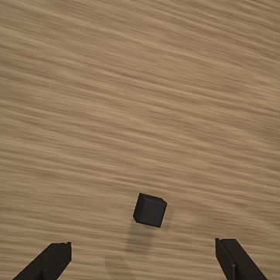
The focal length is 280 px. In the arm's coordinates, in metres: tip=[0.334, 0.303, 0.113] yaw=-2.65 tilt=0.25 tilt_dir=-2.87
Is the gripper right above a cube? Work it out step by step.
Cube: at (149, 210)
Spot straight below the gripper: (127, 214)
Gap right in the picture: about 0.013 m
Gap up in the picture: about 0.008 m
Picture right, in the arm's axes = (cos(yaw), sin(yaw)) = (cos(-2.65), sin(-2.65)) = (-0.882, -0.472)
Picture up, in the arm's axes = (-sin(yaw), cos(yaw)) = (0.472, -0.882)
Move = gap right * picture right + gap up * picture up = 0.013 * (-0.882, -0.472) + 0.008 * (0.472, -0.882) = (-0.008, -0.013) m
New position = tip + move = (0.334, 0.303) + (-0.008, -0.013) = (0.326, 0.290) m
Distance to move = sqrt((-0.008)^2 + (-0.013)^2) = 0.015 m
Lined up (within 0.02 m)? 0.015 < 0.02, so yes
